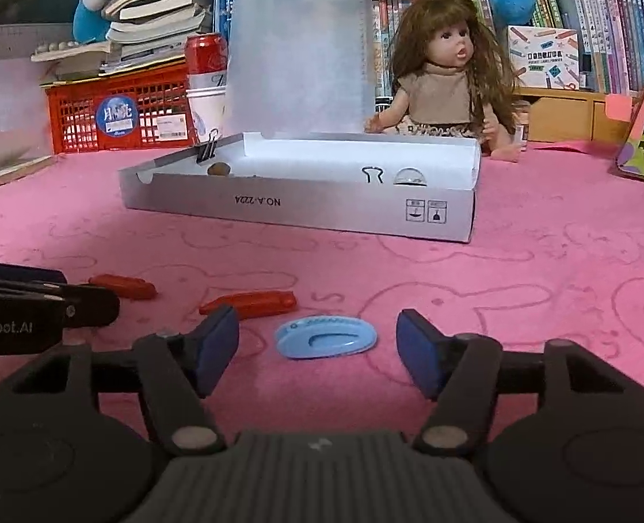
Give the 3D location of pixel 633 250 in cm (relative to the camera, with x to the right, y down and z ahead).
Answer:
(21.4, -0.1, 23.9)

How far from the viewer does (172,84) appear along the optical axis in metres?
0.65

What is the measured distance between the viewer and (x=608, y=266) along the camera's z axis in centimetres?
22.5

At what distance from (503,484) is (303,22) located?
2.203 feet

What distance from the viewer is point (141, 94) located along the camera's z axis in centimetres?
67.1

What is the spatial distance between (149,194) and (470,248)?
261mm

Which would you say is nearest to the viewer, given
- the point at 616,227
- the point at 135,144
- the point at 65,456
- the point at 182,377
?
the point at 65,456

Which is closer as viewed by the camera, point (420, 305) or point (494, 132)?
point (420, 305)

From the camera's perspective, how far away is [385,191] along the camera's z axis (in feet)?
0.89

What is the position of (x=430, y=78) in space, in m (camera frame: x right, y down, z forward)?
(0.147, -0.242, 0.524)

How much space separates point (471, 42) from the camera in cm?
48.9

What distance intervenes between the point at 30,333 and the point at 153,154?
584 mm

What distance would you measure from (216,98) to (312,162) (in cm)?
21.8

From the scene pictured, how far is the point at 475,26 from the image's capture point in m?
0.49

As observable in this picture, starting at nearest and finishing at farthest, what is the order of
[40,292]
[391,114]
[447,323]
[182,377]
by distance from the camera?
[182,377], [40,292], [447,323], [391,114]

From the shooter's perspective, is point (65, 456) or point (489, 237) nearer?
point (65, 456)

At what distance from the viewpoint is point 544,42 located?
0.53 metres

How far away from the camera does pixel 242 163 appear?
510mm

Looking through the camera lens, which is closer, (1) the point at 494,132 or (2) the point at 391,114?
(1) the point at 494,132

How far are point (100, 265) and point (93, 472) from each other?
0.784 feet

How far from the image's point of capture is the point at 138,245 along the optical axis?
0.936ft

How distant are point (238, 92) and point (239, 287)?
1.506ft

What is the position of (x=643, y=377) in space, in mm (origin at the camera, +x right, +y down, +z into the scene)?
(131, 53, 136)
